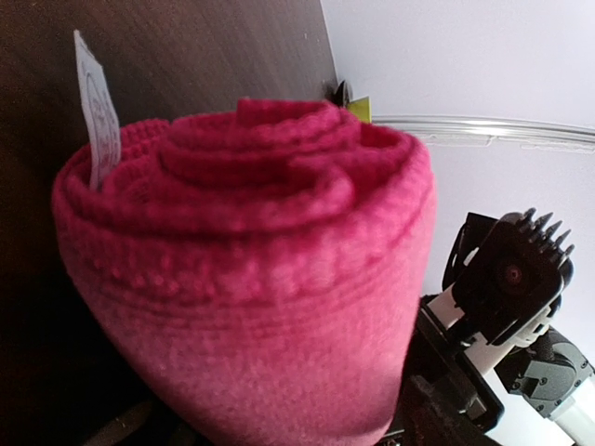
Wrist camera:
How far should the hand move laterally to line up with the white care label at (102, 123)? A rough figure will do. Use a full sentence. Relative to the jaws, the side-to-side position of the white care label at (102, 123) is 5 cm to the left.
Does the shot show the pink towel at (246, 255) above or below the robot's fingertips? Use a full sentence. In the shot, the pink towel at (246, 255) is above the robot's fingertips.
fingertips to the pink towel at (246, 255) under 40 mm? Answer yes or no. No
